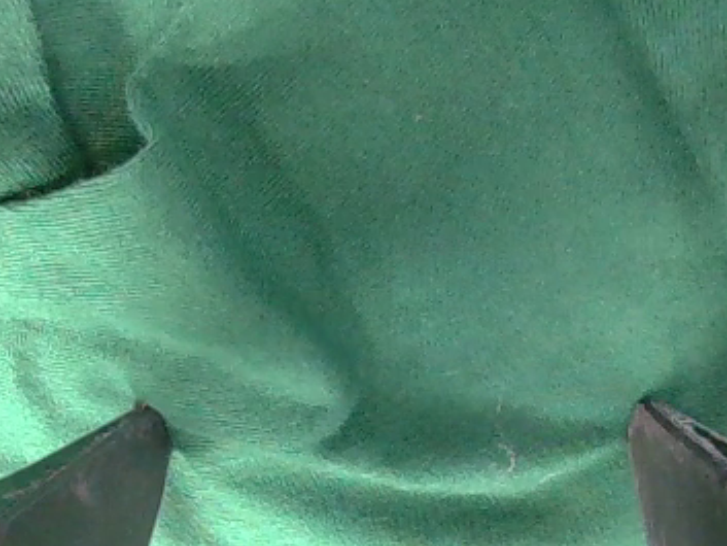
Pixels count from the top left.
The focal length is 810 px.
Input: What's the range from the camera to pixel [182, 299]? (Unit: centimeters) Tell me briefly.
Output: The distance between the lens and pixel [182, 299] is 12.9 centimeters.
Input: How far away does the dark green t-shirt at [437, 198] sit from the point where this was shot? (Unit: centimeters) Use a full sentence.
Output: The dark green t-shirt at [437, 198] sits 12.5 centimeters from the camera.
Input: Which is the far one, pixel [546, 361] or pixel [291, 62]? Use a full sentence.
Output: In terms of distance to the camera, between pixel [546, 361] and pixel [291, 62] the larger belongs to pixel [546, 361].
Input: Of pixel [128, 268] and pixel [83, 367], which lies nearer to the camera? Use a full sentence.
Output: Out of pixel [128, 268] and pixel [83, 367], closest to the camera is pixel [128, 268].
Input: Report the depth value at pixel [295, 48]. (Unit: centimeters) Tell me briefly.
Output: The camera is separated from pixel [295, 48] by 11.5 centimeters.
